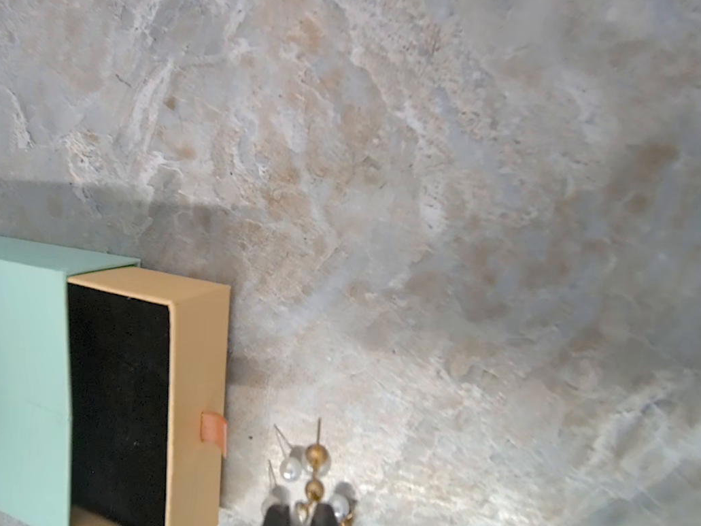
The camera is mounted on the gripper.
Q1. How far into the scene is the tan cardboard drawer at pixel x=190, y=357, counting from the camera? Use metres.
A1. Its depth is about 0.137 metres.

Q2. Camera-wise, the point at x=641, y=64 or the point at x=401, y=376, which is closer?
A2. The point at x=641, y=64 is the nearer one.

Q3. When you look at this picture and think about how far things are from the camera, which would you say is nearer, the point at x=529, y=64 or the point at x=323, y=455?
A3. It looks like the point at x=529, y=64 is nearer.

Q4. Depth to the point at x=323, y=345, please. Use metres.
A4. I'd say 0.154 metres.

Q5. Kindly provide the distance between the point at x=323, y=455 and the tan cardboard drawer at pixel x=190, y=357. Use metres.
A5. Looks like 0.056 metres.

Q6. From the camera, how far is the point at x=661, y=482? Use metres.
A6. About 0.130 metres.

